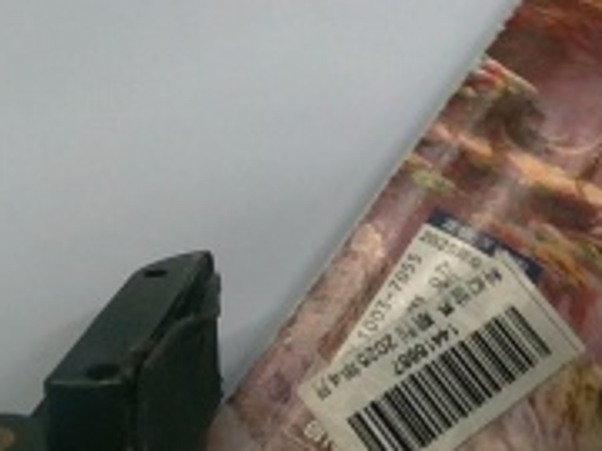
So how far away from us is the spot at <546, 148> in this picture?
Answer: 0.113 m.
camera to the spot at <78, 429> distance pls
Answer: 0.067 m.
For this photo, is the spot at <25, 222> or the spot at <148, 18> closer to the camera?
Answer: The spot at <25, 222>.
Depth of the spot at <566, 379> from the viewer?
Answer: 0.092 m.
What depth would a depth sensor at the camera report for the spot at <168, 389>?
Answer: 0.075 m.
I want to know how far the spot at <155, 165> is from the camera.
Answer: 0.127 m.
